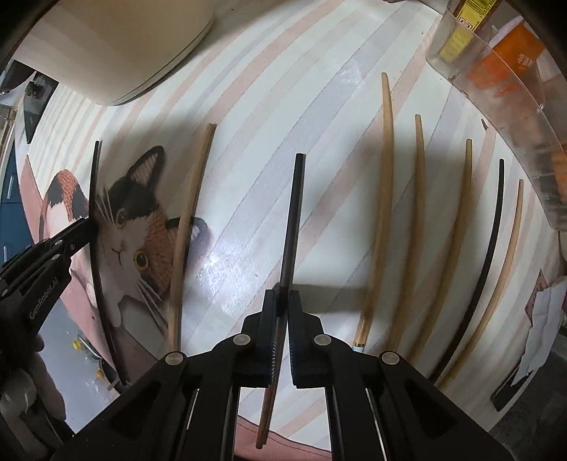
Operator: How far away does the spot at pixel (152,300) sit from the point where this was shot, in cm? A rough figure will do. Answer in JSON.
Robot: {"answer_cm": 14}
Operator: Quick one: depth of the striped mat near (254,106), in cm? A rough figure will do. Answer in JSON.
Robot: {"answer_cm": 12}
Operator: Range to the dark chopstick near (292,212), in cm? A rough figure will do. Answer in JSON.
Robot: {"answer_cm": 12}
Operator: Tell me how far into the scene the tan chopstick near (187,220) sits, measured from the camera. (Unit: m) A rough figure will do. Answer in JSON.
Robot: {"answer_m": 0.13}
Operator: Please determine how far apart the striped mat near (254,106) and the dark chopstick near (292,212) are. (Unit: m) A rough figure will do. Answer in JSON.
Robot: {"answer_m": 0.07}
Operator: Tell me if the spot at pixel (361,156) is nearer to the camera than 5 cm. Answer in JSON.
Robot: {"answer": false}
